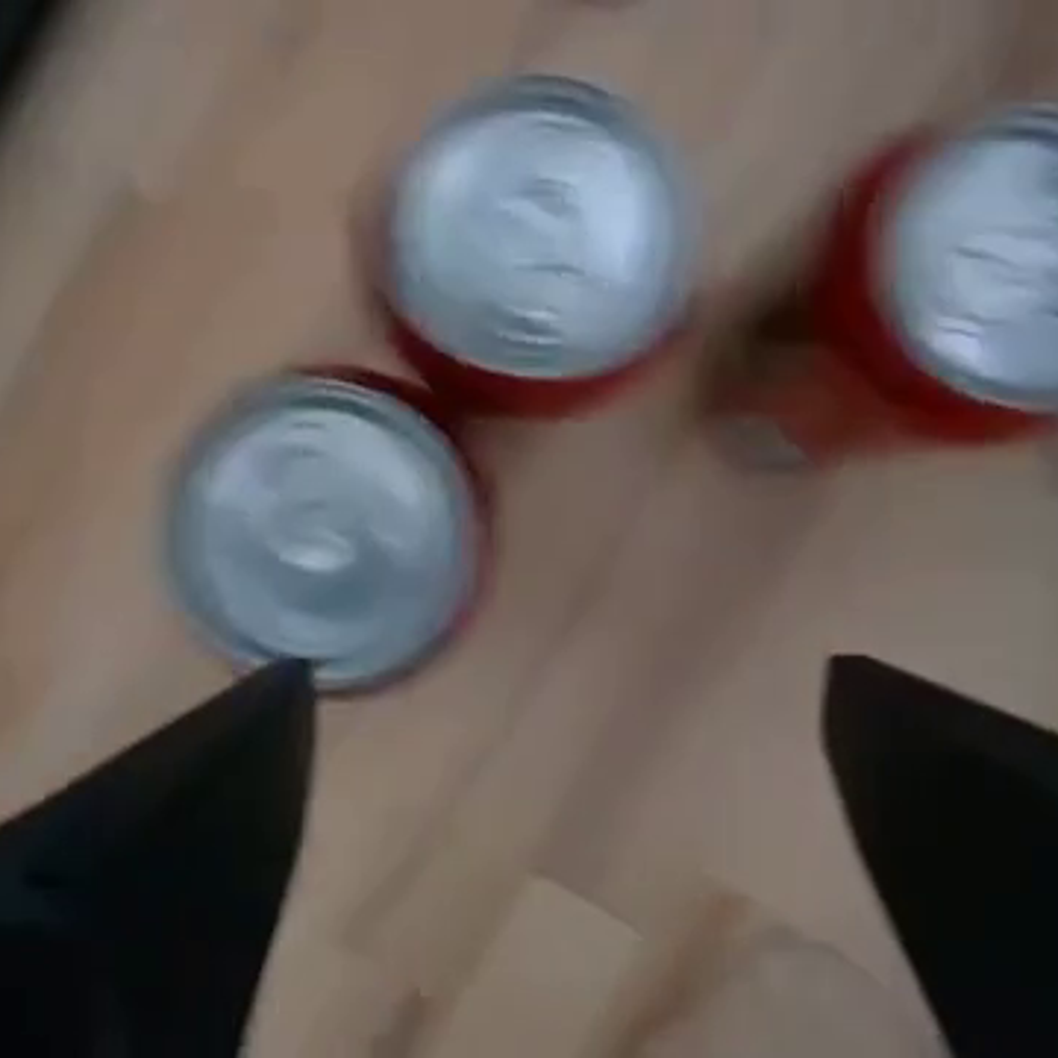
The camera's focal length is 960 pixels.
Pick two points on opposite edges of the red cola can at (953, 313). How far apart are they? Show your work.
Physical size: about 5.8 cm
Opposite edges: (909, 140), (987, 442)
Size in the image = sqrt((987 - 909)^2 + (442 - 140)^2) = 312 px
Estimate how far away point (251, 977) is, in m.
0.087
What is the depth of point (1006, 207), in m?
0.161
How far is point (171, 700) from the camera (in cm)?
28.6
